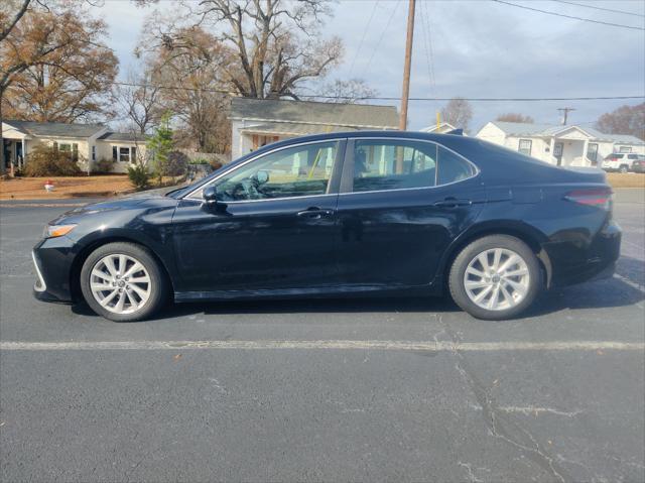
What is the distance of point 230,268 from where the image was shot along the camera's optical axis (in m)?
4.41

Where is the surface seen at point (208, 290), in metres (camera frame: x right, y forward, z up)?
(-1.01, 4.49, -0.44)

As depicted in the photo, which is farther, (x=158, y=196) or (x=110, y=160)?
(x=110, y=160)

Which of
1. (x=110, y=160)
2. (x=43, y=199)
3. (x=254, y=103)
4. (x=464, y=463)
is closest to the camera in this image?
(x=464, y=463)

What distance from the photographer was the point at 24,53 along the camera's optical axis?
3425 centimetres

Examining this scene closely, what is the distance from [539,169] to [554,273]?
0.95 meters

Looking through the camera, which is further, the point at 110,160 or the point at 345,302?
the point at 110,160

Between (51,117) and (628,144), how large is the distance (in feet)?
209

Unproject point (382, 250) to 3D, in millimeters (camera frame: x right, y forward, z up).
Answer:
(518, 4391, -78)

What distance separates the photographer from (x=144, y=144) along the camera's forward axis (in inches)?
1641

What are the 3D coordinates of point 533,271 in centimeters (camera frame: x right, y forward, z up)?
(184, 444, -26)

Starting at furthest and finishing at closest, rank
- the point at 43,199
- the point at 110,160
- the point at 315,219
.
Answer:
the point at 110,160 > the point at 43,199 > the point at 315,219

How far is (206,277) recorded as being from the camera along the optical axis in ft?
14.6

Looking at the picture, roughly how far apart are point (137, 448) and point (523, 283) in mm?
3340

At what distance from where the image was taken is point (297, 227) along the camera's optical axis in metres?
4.34

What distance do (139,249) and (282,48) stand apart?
41428mm

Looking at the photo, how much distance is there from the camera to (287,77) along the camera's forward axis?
1766 inches

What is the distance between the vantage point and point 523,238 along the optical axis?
451 cm

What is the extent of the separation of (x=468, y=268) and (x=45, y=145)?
42.0 metres

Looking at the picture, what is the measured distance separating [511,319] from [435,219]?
3.77 feet

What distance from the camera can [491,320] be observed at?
4.53 m

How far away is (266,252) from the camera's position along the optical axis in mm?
4375

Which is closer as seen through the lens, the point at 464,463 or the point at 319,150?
the point at 464,463
